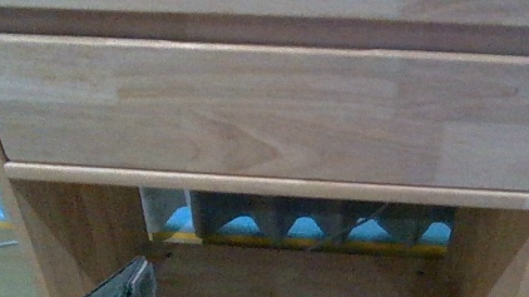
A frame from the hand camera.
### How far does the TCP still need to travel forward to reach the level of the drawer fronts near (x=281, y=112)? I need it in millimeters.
314 millimeters

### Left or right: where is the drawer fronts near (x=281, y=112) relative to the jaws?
Left

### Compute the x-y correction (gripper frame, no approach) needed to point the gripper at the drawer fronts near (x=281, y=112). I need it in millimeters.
Left 30 millimeters, down 96 millimeters

